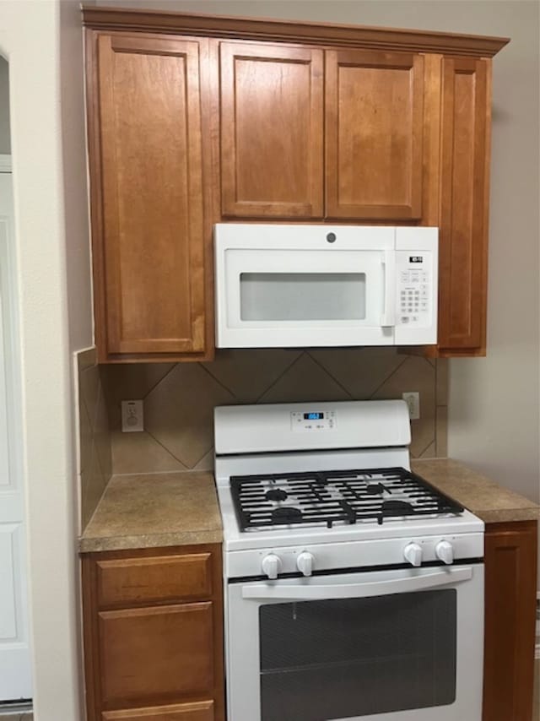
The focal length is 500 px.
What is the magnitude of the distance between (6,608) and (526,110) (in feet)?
9.62

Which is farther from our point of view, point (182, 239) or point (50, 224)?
point (182, 239)

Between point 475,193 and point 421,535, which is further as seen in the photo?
point 475,193

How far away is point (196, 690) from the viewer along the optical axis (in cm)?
140

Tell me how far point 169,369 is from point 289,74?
1.09 m

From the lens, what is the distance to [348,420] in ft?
6.18

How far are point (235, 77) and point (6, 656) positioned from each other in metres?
2.35

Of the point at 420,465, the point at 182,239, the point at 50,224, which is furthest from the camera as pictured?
the point at 420,465

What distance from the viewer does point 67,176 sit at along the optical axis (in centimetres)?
133

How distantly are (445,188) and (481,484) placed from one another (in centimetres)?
104

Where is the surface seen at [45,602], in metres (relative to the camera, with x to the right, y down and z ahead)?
(-0.59, 0.64, 1.32)

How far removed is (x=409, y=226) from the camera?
1.66m

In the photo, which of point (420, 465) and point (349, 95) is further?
point (420, 465)

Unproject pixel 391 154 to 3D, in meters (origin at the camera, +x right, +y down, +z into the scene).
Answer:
(0.40, -0.68, 1.64)

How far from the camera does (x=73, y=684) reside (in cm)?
133

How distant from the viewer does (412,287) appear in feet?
5.29

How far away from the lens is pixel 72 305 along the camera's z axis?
136cm

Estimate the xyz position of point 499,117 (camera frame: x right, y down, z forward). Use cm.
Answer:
(94, -99, 203)

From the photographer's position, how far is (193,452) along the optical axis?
1.96 metres

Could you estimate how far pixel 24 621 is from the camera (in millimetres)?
2043

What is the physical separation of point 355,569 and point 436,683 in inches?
17.0

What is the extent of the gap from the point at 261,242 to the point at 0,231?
1.09m

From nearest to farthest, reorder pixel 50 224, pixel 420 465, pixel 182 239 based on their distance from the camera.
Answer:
pixel 50 224, pixel 182 239, pixel 420 465
